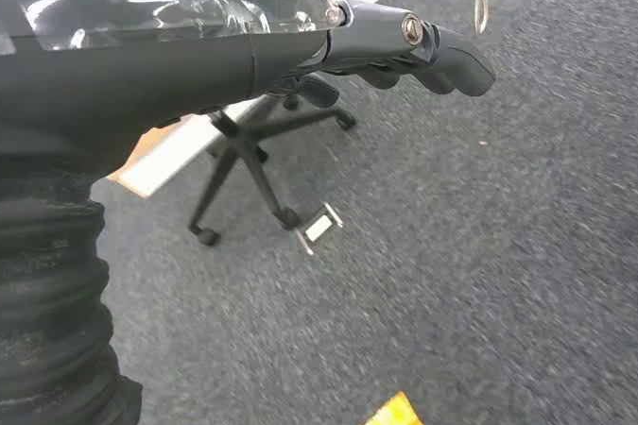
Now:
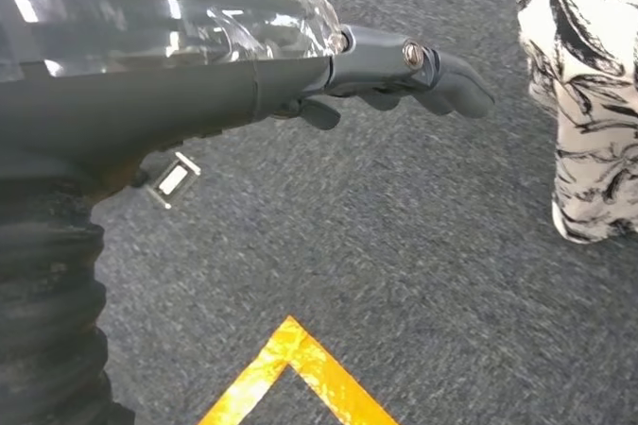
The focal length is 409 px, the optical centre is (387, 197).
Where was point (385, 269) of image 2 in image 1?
[509, 367]
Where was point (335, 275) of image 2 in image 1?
[454, 360]
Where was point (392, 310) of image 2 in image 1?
[513, 419]
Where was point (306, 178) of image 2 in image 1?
[439, 248]
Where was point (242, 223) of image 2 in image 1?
[371, 282]
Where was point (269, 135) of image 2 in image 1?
[409, 198]
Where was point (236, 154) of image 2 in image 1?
[376, 214]
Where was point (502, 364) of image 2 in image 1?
out of view
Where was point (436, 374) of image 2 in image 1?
out of view
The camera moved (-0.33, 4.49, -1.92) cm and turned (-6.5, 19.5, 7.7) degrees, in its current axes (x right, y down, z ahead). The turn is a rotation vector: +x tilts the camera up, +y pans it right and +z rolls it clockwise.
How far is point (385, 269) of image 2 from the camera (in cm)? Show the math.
In image 1: (509, 367)
Lens distortion: small
Without the rotation = (509, 367) rotated by (6.5, -19.5, -7.7) degrees = (382, 301)
Disparity in y = 301 - 269 = 32 px
Pixels from centre = 301 - 197 = 104 px
Depth = (focal length * move down - pixels from centre * move ahead) / disparity = (409 * 4.49 - 104 * (-1.92)) / 32 = (1836.41 - (-199.68)) / 32 = 2036.09 / 32 = 63.6 cm
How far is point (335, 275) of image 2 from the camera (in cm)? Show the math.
In image 1: (454, 360)
Lens distortion: small
Without the rotation = (454, 360) rotated by (6.5, -19.5, -7.7) degrees = (331, 307)
Disparity in y = 307 - 275 = 32 px
Pixels from centre = 307 - 197 = 110 px
Depth = (focal length * move down - pixels from centre * move ahead) / disparity = (409 * 4.49 - 110 * (-1.92)) / 32 = (1836.41 - (-211.2)) / 32 = 2047.61 / 32 = 64.0 cm
